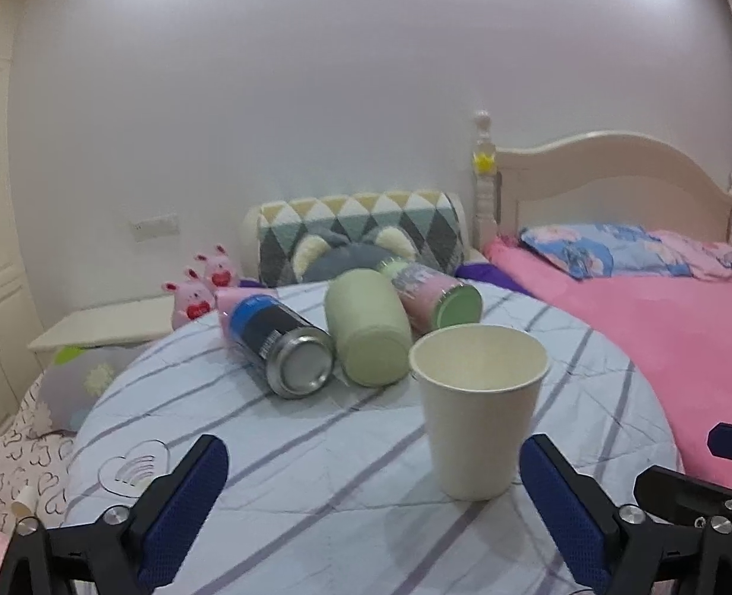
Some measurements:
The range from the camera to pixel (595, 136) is 1169mm.
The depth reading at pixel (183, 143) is 1183mm.
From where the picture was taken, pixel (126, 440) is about 235mm away.
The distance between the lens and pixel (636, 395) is 241mm.
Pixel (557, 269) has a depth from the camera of 1024mm.
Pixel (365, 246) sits 1049mm from the camera.
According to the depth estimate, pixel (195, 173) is 1228mm from the camera.
